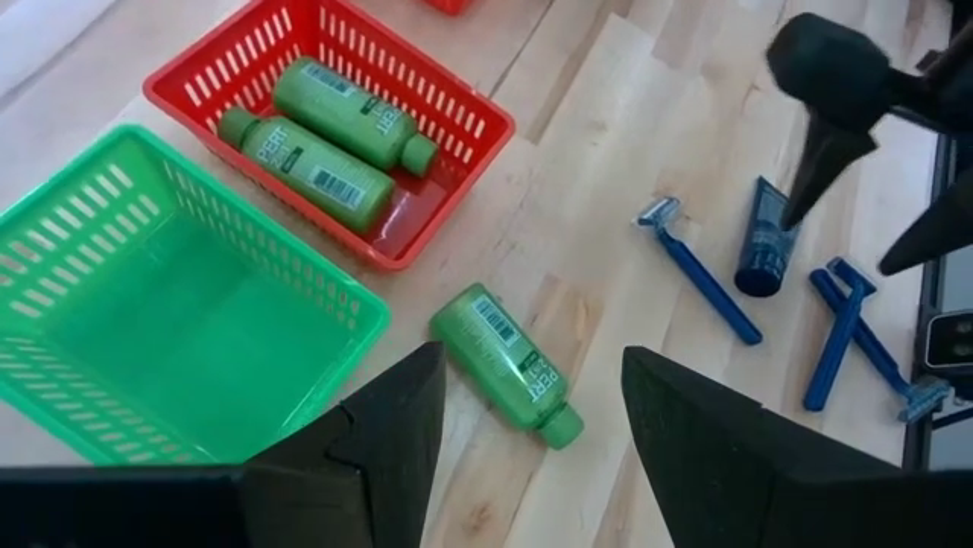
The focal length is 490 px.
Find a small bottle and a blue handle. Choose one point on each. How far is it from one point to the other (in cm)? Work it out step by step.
Small bottle: at (345, 187), depth ≈ 26.5 cm
Blue handle: at (694, 271), depth ≈ 32.7 cm
Gap across the image ≈ 21.8 cm
Depth gap = 32.7 - 26.5 = 6.2 cm
Total distance = √(gap across the image² + depth gap²) = √(21.8² + 6.2²) = 22.7 cm
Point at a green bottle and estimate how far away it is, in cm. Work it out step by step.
Location: (491, 349)
Opposite edges: (450, 302), (573, 439)
Apparent size = √((573 - 450)² + (439 - 302)²) = 184 px
Physical size ≈ 9.7 cm
Depth = focal length × physical size / apparent size = 490 × 9.7 / 184 = 25.8 cm
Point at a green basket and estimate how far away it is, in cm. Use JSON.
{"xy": [190, 332], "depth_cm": 24.9}
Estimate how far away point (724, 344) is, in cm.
32.2
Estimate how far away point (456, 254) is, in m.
0.29
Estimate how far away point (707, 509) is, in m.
0.07
